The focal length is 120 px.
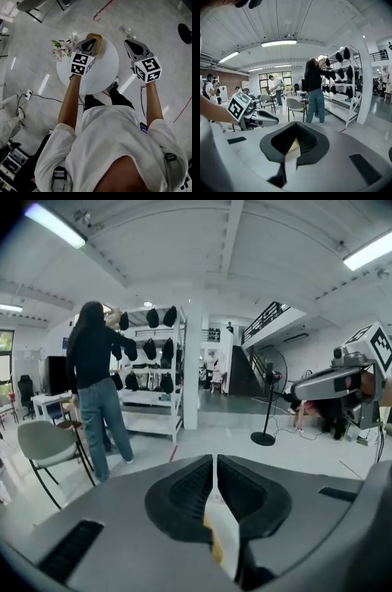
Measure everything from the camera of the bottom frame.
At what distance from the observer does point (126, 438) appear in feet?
3.903

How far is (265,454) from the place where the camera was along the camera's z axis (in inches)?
53.58

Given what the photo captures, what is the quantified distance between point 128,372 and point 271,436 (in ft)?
8.116

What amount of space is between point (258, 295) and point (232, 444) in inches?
111.68

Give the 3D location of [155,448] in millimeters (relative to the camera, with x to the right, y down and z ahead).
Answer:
(-588, 727, 1538)

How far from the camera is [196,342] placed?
1.867 meters

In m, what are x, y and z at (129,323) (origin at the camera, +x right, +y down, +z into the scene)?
(-1.260, -1.316, 1.855)

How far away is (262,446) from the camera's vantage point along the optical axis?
1.539 metres

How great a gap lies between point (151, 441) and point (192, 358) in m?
1.478

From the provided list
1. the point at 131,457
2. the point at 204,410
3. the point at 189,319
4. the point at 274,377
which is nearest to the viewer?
the point at 131,457

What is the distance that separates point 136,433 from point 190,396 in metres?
1.115

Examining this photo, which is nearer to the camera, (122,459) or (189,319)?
(122,459)

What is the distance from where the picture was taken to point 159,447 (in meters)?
1.561

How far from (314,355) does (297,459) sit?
3654mm

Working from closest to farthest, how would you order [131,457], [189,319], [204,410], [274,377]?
[131,457], [274,377], [189,319], [204,410]

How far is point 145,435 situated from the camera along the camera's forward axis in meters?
1.838

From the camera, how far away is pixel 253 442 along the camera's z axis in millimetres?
1643

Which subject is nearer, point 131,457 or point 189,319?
point 131,457

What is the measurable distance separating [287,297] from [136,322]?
9.763 ft

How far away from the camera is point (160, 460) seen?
132.3 centimetres

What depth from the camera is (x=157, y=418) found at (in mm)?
2073

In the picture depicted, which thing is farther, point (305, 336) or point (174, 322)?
point (305, 336)

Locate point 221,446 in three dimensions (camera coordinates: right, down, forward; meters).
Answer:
(0.368, 0.755, 1.621)
